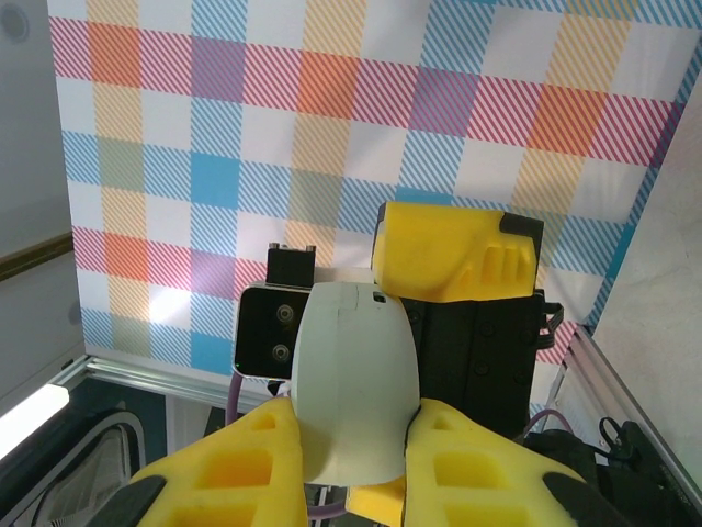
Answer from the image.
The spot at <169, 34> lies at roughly 66.0cm from the camera.
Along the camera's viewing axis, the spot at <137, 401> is 263.0cm out.
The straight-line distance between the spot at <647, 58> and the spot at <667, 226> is 23.2cm.
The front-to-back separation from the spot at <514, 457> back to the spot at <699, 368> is 35.9cm.
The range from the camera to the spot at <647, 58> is 56.8cm.
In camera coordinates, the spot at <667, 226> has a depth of 52.1cm.
